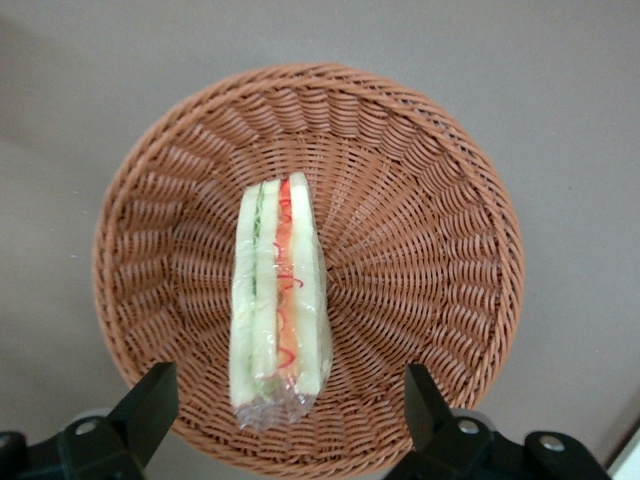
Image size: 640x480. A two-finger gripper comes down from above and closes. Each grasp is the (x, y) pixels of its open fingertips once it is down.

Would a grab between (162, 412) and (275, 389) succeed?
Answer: No

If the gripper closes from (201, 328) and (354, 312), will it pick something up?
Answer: Yes

